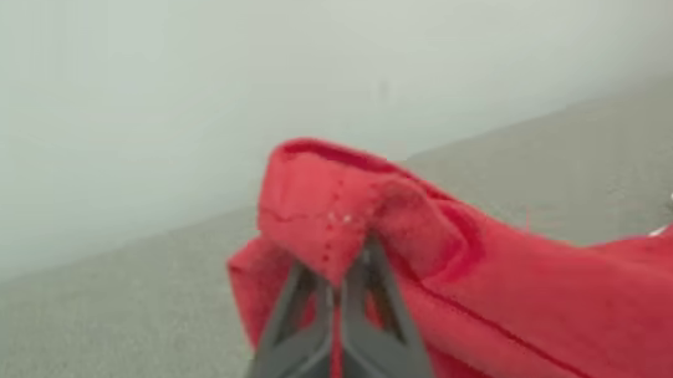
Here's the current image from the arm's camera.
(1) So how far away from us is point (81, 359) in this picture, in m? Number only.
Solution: 0.295
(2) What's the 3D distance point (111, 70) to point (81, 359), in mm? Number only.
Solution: 248
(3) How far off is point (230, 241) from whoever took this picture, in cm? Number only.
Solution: 38.0
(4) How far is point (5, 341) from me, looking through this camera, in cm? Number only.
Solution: 31.4
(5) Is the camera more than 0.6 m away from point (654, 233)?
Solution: no
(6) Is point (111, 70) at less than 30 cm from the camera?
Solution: no
